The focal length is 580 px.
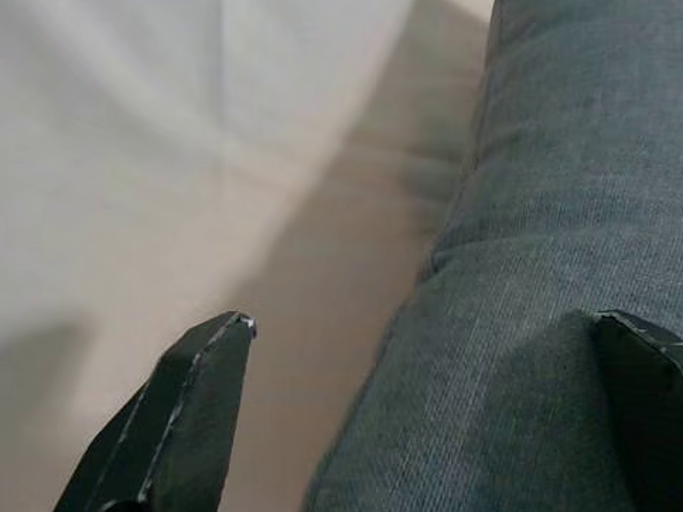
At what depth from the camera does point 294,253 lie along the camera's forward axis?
0.216 metres

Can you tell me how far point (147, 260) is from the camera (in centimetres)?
20.3

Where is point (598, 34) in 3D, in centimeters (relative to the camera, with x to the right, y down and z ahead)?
(7.6, -6.5, 16.5)

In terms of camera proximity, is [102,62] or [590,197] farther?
[102,62]

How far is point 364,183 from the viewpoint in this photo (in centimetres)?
23.6

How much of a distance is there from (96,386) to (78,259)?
0.044 meters

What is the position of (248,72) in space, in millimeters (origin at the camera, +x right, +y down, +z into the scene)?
(-39, -76, 244)

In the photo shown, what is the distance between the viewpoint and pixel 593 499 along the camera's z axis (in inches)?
3.50

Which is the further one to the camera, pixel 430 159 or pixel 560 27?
pixel 430 159

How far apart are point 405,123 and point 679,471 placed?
0.654 feet

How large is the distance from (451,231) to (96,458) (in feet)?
0.331

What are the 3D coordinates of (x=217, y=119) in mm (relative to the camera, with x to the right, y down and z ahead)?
(-49, -54, 232)

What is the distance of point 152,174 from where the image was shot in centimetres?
21.7

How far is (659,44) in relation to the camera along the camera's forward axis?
154 mm

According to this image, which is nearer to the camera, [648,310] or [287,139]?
[648,310]

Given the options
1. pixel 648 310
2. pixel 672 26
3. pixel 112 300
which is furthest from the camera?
pixel 112 300

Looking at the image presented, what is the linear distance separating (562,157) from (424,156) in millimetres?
115

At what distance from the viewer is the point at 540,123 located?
0.151 meters

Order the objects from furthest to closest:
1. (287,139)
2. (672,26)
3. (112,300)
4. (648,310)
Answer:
(287,139) > (112,300) > (672,26) > (648,310)

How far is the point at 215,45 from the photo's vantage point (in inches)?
9.67

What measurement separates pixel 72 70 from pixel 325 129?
9.9 centimetres

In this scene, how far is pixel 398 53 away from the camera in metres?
0.267
